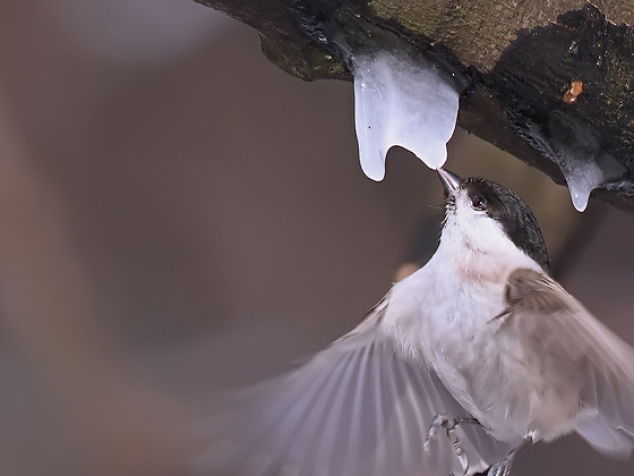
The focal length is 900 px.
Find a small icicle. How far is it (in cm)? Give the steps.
Position in the image: (401, 110)
Opposite edges: (380, 52), (431, 168)
Apparent span = √((431 - 380)² + (168 - 52)²) = 127 px
True span ≈ 3.0 cm
Depth = focal length · true span / apparent span = 900 · 3.0 / 127 = 21.3 cm
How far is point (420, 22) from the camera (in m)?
0.196
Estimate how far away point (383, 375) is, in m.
0.316
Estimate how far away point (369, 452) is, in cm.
30.9
